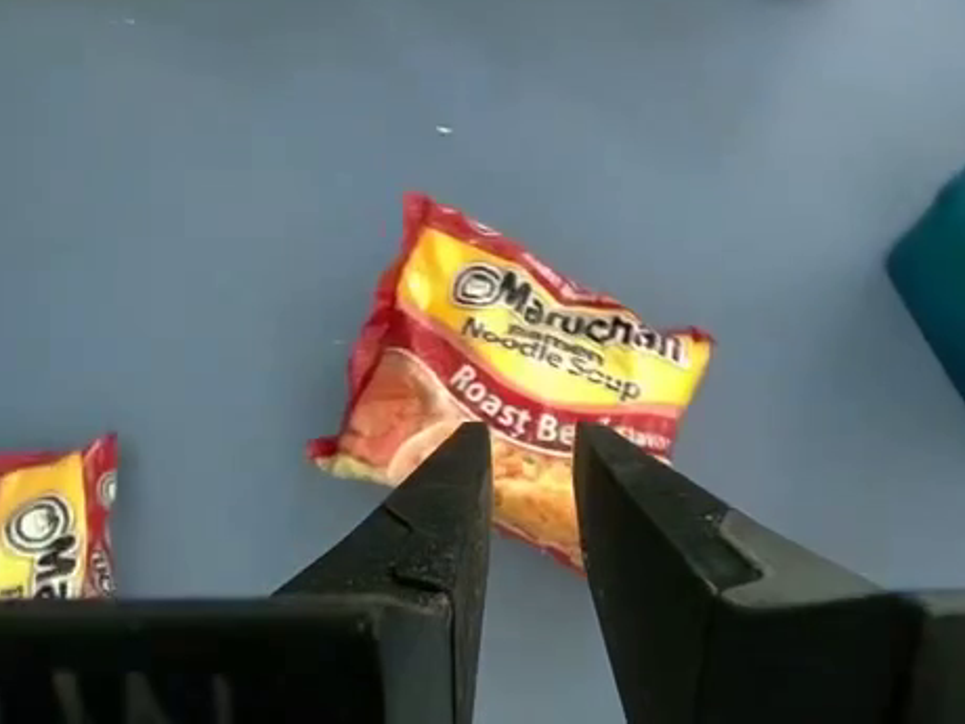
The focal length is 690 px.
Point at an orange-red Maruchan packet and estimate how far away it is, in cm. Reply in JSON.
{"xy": [494, 345], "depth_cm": 25.0}
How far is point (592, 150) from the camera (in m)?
0.329
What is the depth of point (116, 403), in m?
0.287
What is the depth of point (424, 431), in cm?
24.2
